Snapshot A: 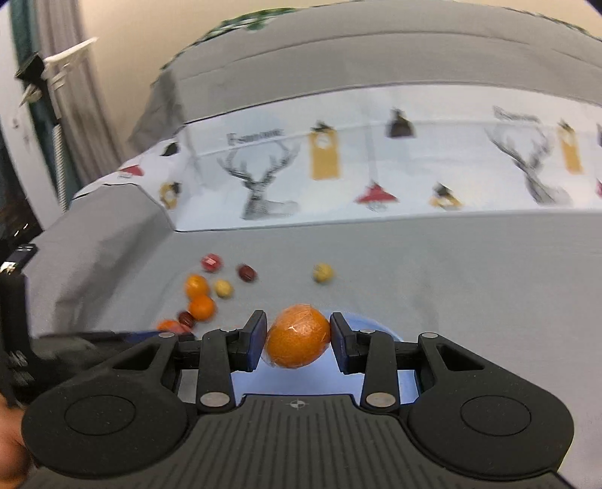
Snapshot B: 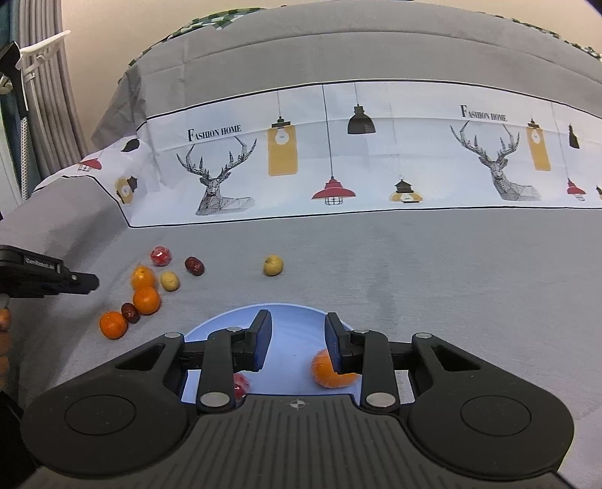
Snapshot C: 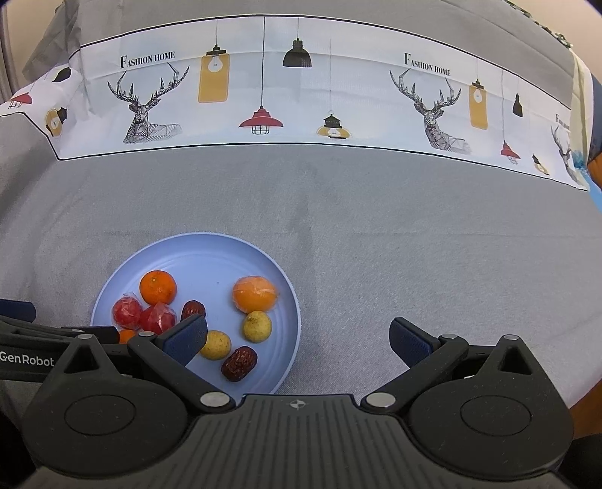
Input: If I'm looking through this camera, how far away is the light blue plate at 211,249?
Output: 288 mm.
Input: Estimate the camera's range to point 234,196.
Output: 367 mm.
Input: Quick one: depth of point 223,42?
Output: 438 mm.
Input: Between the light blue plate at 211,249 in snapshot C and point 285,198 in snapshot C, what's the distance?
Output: 129 mm.
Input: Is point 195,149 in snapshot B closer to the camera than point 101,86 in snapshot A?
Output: Yes.
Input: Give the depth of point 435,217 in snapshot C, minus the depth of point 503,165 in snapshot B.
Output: -103 mm.
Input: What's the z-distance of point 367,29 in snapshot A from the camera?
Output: 456 mm.
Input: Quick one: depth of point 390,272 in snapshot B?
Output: 338 mm.
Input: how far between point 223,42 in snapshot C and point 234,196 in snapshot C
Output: 361 mm.
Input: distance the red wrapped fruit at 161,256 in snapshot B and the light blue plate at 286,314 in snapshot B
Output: 243 mm.
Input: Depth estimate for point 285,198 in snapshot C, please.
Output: 369 mm.
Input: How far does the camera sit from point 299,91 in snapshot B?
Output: 527 mm.
